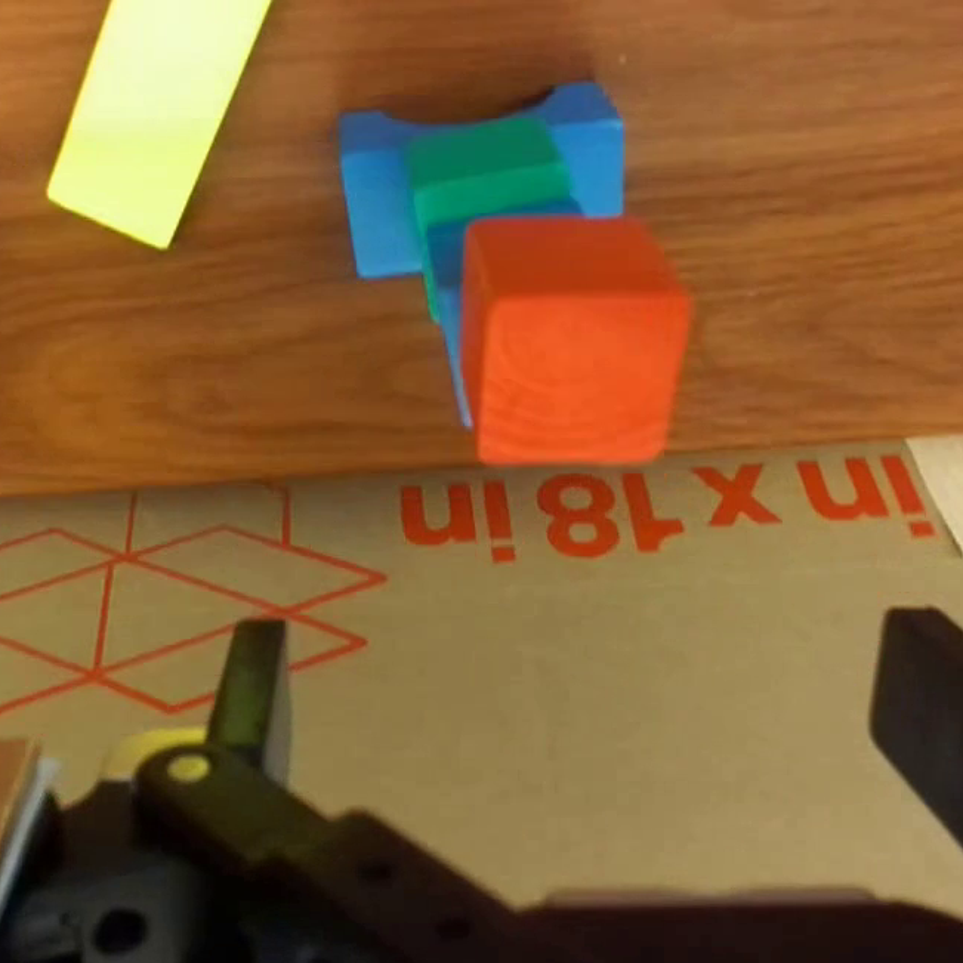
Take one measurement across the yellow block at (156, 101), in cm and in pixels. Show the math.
Physical span ≈ 3.0 cm
Edge pixels: (86, 72), (219, 127)
Apparent span = √((219 - 86)² + (127 - 72)²) = 144 px
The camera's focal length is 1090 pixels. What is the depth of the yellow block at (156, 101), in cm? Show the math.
Distance from the camera = focal length · physical span / apparent span = 1090 · 3.0 / 144 = 22.7 cm
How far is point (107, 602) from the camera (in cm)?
31.5
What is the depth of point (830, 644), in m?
0.30
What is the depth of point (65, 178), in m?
0.25
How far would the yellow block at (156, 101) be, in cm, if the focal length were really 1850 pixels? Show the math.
Distance from the camera = focal length · physical span / apparent span = 1850 · 3.0 / 144 = 38.5 cm
